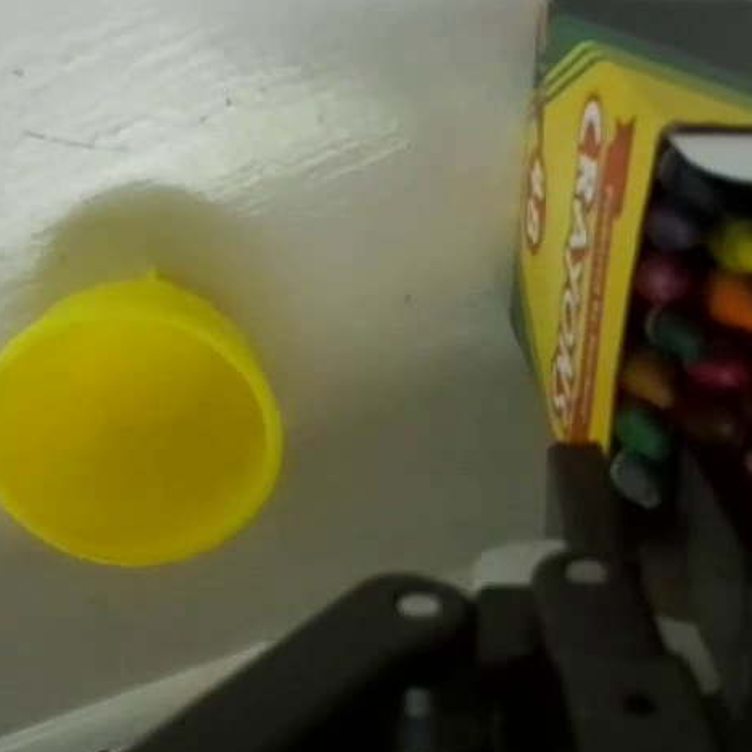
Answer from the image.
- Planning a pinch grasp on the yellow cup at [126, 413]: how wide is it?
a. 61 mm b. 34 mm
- a. 61 mm
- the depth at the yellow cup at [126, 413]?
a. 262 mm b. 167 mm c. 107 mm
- a. 262 mm
